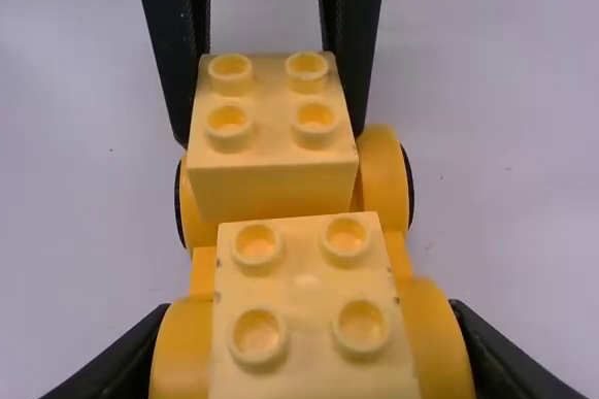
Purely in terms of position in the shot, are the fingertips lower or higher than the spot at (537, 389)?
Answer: In the shot, the fingertips appear higher than the spot at (537, 389).
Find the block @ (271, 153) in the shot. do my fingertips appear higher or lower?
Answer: The fingertips are lower in the shot.
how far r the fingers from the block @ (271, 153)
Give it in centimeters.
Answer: I estimate 4.3 cm.
